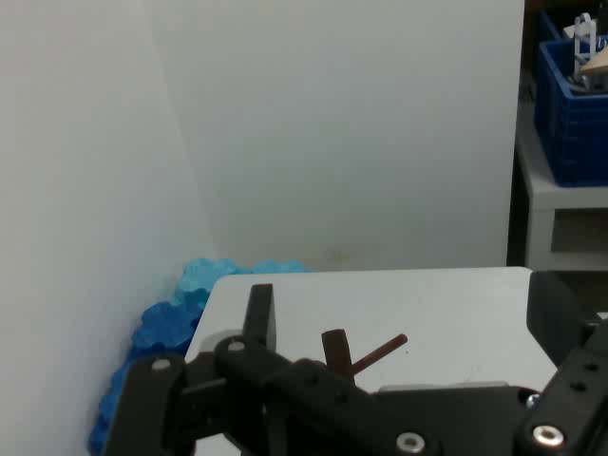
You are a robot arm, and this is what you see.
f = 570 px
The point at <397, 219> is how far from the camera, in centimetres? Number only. 146.9
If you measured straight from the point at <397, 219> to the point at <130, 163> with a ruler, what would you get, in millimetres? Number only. 681
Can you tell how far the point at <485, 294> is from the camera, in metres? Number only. 0.985
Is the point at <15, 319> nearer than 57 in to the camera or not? Yes.
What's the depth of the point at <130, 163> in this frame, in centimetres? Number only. 112.0
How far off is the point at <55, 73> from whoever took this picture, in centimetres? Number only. 89.3
